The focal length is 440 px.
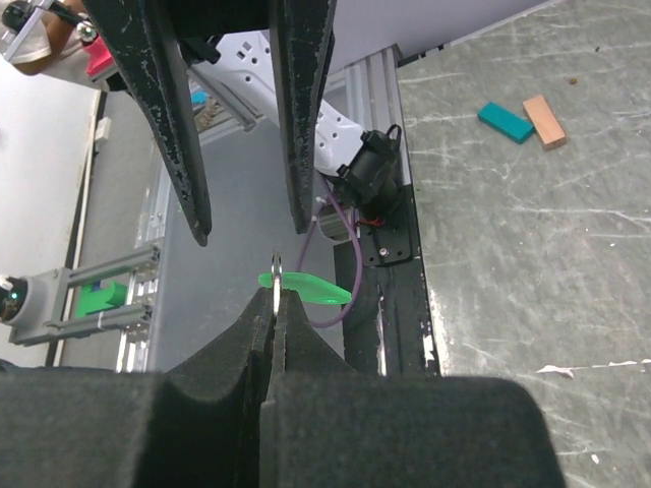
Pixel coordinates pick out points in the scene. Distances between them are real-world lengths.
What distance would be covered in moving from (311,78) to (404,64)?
2.301 ft

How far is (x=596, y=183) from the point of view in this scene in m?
0.532

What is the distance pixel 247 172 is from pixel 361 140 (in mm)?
349

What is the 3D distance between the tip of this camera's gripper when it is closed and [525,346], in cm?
43.5

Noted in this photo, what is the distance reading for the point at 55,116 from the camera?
2.592 meters

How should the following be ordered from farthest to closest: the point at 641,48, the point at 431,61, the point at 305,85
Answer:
the point at 431,61 → the point at 641,48 → the point at 305,85

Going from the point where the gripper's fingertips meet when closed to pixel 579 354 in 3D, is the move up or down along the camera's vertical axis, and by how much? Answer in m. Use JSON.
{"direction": "down", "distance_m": 0.097}

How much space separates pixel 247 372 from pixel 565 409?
48.5cm

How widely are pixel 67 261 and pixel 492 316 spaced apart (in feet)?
8.251

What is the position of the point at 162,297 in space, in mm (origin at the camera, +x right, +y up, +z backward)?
(-305, -100, -803)

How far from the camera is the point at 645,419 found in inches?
17.01

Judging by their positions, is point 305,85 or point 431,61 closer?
point 305,85

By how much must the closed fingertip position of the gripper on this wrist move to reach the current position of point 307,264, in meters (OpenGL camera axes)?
(-0.012, -0.014, -0.526)

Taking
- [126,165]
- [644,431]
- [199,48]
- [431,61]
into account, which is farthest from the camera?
[126,165]

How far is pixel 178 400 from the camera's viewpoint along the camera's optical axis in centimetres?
3.8

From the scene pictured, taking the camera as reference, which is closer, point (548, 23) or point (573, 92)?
point (573, 92)

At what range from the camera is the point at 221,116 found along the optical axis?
0.926 metres

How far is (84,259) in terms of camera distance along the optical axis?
2.337m

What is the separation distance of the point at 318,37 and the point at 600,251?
0.494 meters

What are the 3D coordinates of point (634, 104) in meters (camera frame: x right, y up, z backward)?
(0.367, 0.167, -0.547)

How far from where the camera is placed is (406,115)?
701mm

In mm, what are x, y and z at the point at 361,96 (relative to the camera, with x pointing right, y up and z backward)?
(60, 253, -757)

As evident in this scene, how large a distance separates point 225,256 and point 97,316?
1.022 ft

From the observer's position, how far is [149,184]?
96.3 centimetres

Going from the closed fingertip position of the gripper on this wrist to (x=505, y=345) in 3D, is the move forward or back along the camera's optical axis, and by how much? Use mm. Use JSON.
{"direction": "forward", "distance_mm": 363}

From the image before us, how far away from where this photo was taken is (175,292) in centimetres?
79.2

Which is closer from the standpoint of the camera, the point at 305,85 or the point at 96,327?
the point at 305,85
